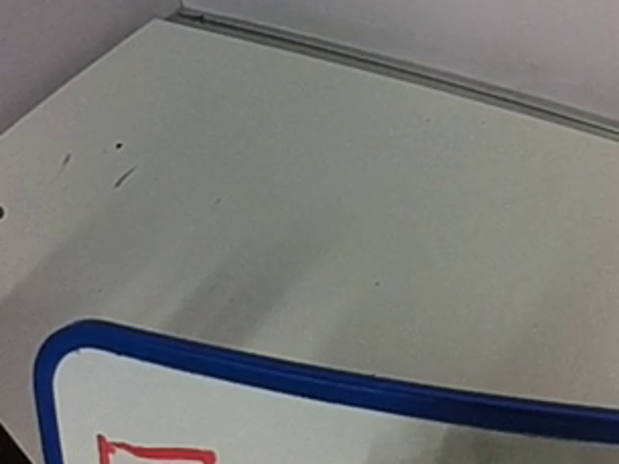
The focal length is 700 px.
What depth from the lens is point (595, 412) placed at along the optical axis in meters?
0.127

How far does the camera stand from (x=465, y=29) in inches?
20.67

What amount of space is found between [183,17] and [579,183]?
0.452 metres

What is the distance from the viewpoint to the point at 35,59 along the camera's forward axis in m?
0.593

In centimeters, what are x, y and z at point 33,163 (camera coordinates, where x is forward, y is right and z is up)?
(53.7, -22.4, 5.3)

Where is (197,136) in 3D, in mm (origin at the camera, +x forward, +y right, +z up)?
(531, -86, 73)

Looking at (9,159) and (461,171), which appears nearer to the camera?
(461,171)

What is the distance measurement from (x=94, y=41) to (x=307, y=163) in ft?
0.948

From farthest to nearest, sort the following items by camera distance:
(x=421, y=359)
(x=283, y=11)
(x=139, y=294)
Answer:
1. (x=283, y=11)
2. (x=139, y=294)
3. (x=421, y=359)

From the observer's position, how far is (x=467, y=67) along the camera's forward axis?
1.801 feet

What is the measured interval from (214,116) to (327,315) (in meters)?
0.219

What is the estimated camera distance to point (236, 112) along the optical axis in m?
0.546

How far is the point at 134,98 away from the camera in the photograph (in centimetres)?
58.0

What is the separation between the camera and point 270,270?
427mm

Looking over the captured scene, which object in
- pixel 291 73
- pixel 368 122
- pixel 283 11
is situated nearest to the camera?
pixel 368 122

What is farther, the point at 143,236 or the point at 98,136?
the point at 98,136

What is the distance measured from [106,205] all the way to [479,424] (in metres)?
0.404

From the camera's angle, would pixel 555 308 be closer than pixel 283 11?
Yes

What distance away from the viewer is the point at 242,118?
54.0cm

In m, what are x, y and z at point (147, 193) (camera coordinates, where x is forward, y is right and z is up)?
(0.492, -0.116, 0.027)

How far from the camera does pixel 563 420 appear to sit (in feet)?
0.418

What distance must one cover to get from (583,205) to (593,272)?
0.057 meters

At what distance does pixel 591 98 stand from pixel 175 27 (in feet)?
1.291
